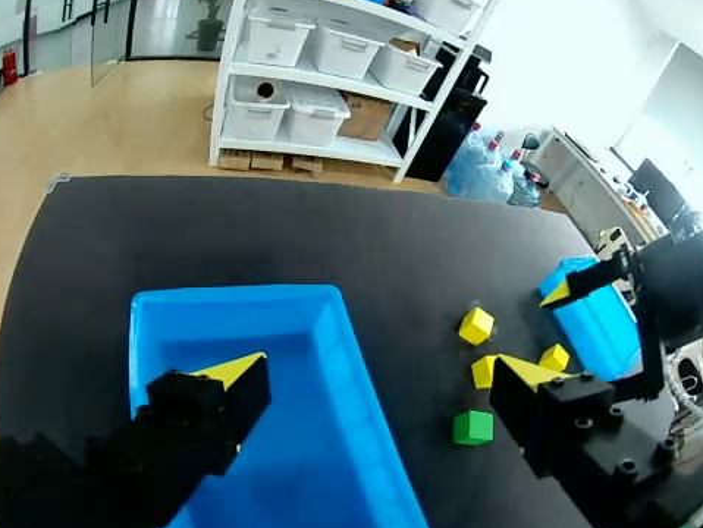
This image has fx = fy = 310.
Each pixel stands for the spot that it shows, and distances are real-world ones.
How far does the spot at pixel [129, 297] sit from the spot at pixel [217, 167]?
Roughly 54.2 in
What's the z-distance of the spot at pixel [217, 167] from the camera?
Roughly 56.5 in
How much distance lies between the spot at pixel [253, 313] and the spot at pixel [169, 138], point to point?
Roughly 67.7 in
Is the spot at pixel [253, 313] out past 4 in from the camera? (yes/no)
Yes
